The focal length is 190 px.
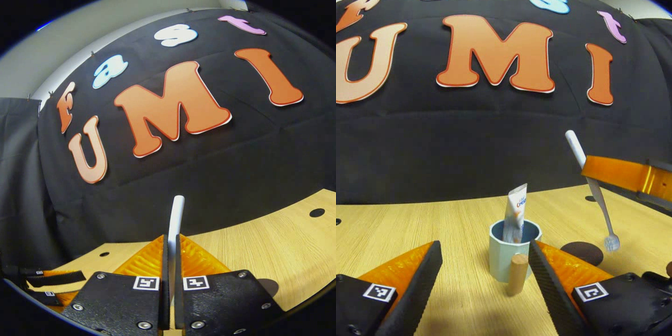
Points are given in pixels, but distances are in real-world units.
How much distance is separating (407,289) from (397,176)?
14.05 inches

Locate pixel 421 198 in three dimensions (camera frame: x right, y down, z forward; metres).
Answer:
(-0.196, 0.084, 0.398)

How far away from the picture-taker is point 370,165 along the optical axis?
0.334 meters

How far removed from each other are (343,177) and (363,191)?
0.072 metres

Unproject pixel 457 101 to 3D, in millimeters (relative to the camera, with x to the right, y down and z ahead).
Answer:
(-101, -168, 368)

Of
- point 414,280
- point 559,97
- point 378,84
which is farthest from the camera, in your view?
point 559,97

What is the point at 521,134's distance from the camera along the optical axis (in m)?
0.434

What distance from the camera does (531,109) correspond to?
0.428 m

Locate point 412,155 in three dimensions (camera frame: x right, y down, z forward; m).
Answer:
(-0.200, -0.031, 0.362)

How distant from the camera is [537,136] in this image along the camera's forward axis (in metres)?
0.449

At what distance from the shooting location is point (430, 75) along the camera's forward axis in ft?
1.098

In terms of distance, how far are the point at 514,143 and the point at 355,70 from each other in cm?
46.7

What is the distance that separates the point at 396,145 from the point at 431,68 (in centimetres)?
21.6

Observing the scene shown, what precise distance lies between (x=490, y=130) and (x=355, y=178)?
35.8 cm

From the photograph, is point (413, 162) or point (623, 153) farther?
point (623, 153)

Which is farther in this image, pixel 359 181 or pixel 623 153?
pixel 623 153

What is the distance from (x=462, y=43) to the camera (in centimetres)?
33.8

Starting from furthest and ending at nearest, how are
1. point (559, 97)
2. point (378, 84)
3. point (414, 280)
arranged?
point (559, 97), point (378, 84), point (414, 280)

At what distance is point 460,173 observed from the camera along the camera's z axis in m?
0.408

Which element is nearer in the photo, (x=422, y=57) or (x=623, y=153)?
(x=422, y=57)

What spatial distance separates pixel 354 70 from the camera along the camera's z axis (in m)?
0.266

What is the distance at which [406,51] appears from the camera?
305 mm

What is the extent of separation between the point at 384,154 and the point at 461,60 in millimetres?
300
